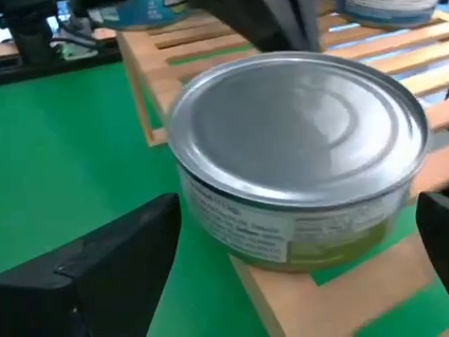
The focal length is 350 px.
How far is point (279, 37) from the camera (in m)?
0.172
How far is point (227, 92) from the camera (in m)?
0.126
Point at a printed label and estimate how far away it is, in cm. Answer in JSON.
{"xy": [260, 231], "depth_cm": 9.7}
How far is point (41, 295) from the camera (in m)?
0.051
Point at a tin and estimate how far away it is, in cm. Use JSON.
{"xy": [298, 129], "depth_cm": 11.2}
